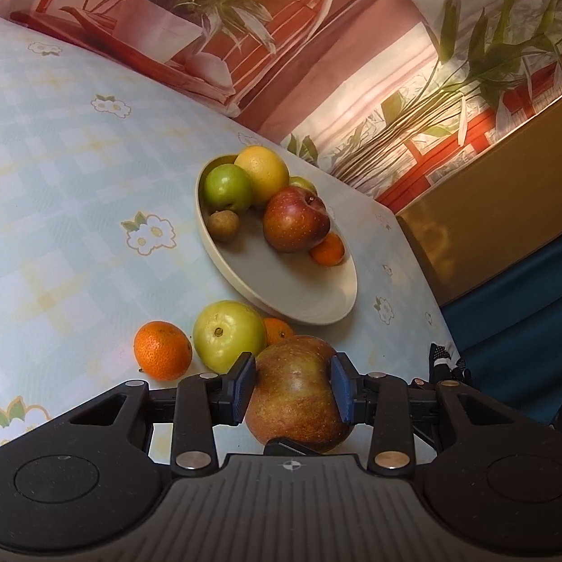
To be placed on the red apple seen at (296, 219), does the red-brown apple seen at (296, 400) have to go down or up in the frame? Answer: Up
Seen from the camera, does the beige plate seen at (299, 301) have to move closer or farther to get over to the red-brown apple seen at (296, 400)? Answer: Closer
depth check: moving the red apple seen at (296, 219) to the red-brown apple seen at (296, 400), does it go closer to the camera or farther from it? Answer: Closer
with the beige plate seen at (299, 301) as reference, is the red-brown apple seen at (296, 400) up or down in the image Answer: Down
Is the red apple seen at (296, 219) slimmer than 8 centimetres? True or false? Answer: True
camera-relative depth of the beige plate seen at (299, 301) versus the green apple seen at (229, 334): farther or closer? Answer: Farther
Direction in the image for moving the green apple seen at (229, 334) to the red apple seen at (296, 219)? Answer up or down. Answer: Up
